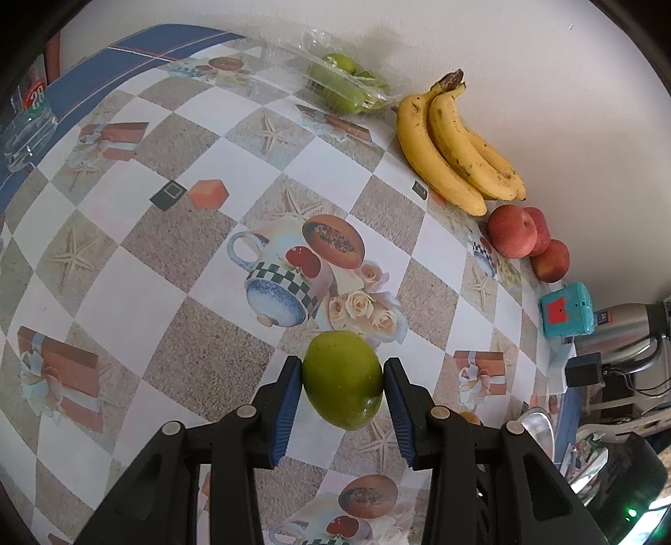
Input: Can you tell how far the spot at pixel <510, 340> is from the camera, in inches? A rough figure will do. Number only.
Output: 10
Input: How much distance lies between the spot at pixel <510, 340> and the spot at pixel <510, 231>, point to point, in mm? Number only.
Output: 135
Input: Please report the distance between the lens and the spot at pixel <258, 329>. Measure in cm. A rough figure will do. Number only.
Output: 15
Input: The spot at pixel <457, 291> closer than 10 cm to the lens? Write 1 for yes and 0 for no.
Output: 0
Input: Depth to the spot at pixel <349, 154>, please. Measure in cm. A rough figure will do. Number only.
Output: 23
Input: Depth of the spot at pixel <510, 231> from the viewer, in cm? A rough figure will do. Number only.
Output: 27
